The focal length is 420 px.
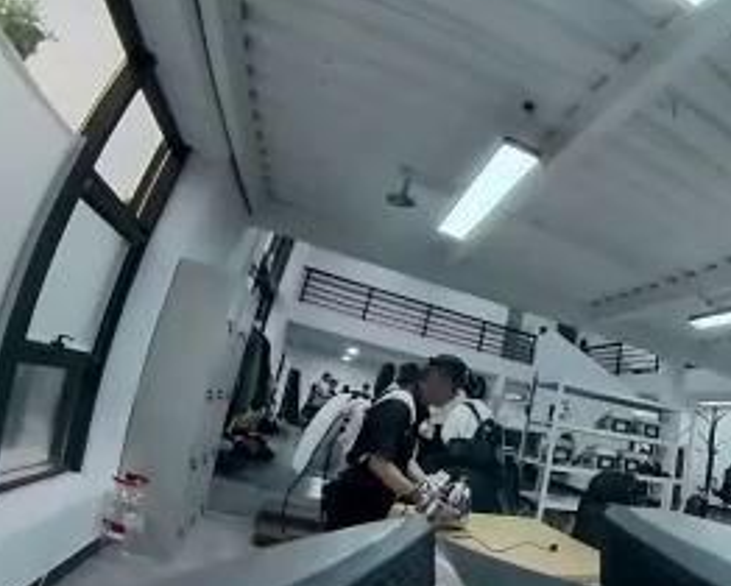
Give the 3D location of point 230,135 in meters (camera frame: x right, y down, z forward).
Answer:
(-0.946, -1.049, 2.906)

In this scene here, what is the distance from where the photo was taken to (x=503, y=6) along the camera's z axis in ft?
4.960

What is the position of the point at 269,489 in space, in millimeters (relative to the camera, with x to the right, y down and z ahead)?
(-939, 1750, 3781)

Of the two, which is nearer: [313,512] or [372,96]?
[372,96]

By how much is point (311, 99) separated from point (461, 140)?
96.5cm

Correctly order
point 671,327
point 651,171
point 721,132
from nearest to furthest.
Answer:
point 721,132 < point 651,171 < point 671,327

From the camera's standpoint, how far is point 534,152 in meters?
1.809

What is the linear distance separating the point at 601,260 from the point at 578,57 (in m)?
2.209

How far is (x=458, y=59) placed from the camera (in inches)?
74.09

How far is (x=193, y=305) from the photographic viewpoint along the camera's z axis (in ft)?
9.171

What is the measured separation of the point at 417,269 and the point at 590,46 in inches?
112.69

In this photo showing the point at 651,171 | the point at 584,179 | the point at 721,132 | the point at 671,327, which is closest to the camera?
the point at 721,132

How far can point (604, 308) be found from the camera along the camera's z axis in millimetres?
3895

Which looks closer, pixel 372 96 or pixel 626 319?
pixel 372 96

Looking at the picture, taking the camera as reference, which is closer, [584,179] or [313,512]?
[584,179]

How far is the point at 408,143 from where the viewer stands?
269.1 centimetres

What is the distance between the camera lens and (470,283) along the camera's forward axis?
419.7cm

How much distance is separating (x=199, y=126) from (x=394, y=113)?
1256 millimetres

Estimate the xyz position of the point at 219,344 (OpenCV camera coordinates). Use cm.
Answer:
(-93.2, 31.7, 277.5)

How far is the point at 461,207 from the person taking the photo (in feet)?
8.192

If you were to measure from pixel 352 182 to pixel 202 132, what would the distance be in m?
1.191

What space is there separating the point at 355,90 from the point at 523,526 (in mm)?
2606

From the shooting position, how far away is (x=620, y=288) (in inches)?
145.38
